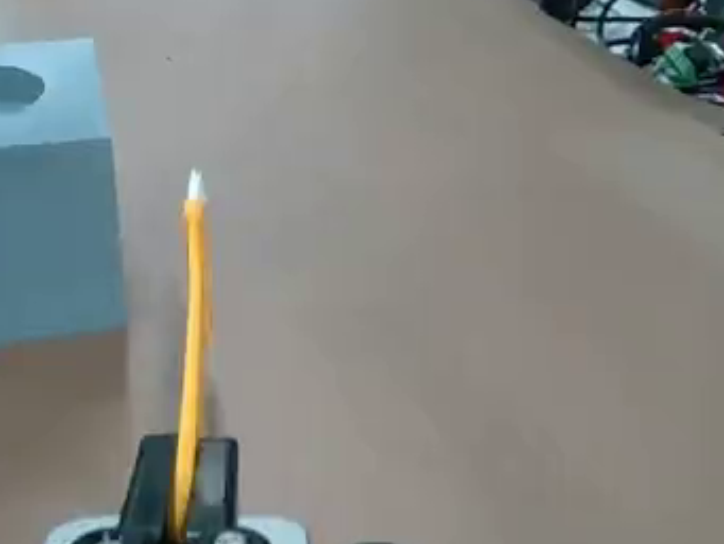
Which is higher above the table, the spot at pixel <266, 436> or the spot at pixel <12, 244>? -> Of the spot at pixel <266, 436> and the spot at pixel <12, 244>, the spot at pixel <12, 244> is higher.
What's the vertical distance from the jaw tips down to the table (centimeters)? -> The tool tip's height over the table is 6.7 centimeters.
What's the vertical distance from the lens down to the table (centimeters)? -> The camera is 19.3 centimeters above the table.
